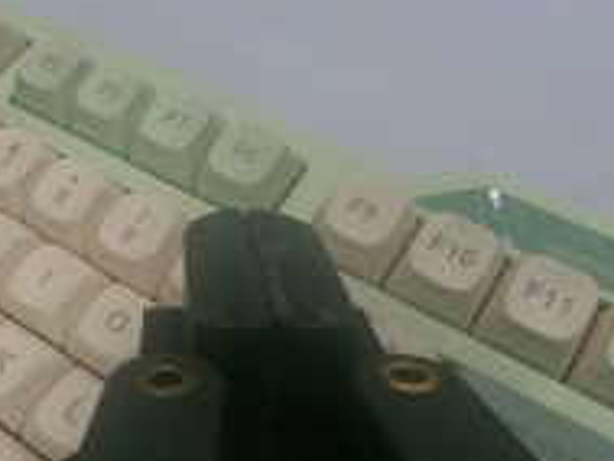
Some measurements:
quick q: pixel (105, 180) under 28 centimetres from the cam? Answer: Yes
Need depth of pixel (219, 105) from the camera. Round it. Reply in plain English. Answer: 17 centimetres from the camera.
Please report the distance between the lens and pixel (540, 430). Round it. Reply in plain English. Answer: I'd say 12 centimetres.
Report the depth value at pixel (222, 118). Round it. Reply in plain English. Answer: Roughly 16 centimetres.
